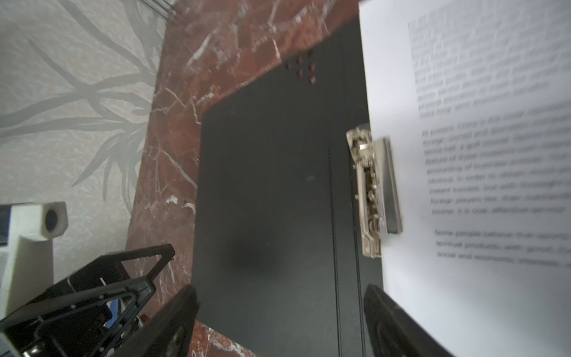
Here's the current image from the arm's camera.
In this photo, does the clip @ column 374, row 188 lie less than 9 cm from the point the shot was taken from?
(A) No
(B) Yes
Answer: A
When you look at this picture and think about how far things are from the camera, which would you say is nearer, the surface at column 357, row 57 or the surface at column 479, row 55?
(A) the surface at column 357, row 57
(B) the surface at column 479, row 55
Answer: B
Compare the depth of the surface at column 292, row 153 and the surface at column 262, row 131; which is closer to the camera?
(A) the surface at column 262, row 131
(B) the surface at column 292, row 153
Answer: B
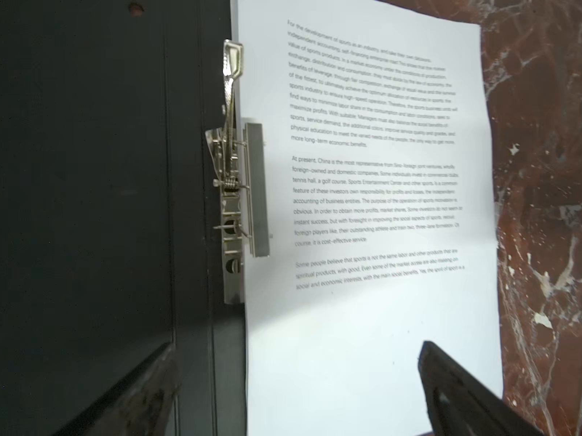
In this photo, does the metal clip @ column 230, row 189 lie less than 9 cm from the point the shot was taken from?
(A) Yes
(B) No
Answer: B
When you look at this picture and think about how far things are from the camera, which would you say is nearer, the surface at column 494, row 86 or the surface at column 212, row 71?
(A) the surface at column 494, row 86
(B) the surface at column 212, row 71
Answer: B
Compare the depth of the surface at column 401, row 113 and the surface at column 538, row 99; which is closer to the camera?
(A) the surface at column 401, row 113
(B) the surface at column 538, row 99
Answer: A
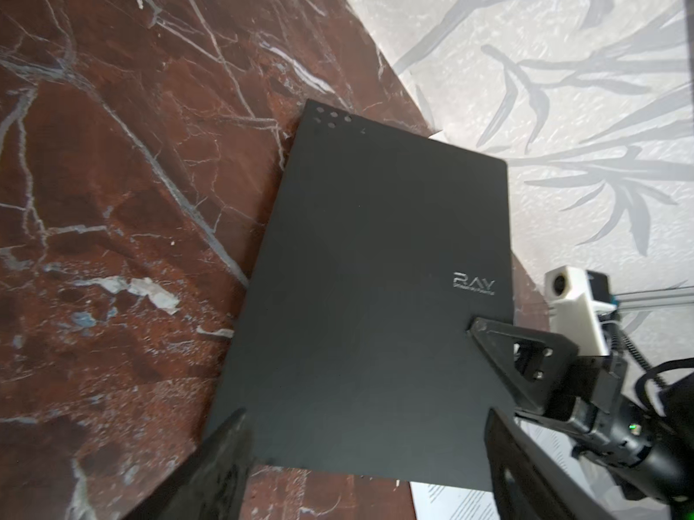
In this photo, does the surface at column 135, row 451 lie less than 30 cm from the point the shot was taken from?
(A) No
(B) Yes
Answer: B
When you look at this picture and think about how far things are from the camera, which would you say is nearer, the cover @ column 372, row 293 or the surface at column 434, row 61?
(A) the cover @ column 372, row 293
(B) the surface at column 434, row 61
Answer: A
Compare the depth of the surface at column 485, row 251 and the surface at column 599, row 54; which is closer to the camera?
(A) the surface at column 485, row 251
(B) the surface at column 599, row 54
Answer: A
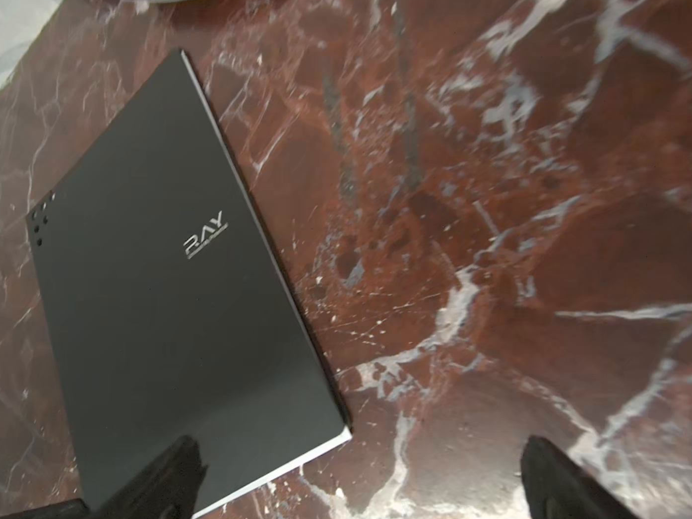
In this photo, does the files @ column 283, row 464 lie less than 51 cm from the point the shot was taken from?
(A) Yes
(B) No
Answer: A
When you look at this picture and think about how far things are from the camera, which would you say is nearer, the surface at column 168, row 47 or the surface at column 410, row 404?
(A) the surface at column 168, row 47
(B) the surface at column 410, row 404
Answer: B
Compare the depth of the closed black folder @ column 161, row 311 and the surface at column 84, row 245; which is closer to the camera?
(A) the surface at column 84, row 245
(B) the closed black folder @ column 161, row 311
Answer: B
